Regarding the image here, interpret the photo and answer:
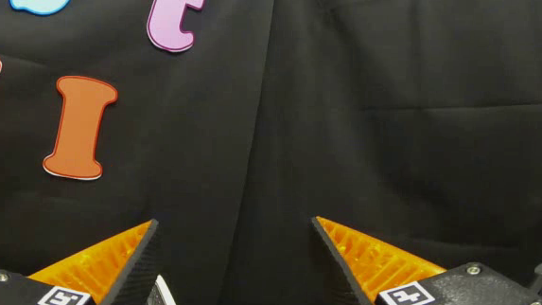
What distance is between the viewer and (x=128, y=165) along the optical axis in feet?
2.548

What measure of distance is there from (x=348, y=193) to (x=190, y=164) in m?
0.472

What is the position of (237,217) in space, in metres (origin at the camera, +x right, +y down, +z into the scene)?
(-0.109, 0.262, 1.044)

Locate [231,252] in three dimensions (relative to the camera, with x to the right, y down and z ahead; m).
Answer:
(-0.133, 0.426, 1.067)

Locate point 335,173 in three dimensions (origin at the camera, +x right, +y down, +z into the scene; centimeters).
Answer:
(18.7, 7.5, 87.2)

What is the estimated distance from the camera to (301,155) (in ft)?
3.149

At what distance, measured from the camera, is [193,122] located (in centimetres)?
88.1

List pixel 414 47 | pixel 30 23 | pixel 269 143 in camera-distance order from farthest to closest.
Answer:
pixel 269 143, pixel 414 47, pixel 30 23

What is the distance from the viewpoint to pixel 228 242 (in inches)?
41.05

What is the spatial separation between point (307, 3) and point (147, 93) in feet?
2.328

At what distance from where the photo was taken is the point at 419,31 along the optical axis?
727mm

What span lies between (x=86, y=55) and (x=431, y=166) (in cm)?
94.7

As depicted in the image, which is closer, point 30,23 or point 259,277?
point 30,23

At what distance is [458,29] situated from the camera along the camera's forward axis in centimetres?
64.6

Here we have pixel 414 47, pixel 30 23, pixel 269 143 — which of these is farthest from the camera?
pixel 269 143

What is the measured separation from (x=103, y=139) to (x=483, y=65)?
1.017 m

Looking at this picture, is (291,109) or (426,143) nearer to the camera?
(426,143)

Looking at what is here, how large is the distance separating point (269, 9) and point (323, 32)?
0.786ft

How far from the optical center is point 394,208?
29.73 inches

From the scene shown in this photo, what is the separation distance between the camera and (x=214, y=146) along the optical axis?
93.8cm

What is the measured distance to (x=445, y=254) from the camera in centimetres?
64.2

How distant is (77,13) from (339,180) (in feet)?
2.944
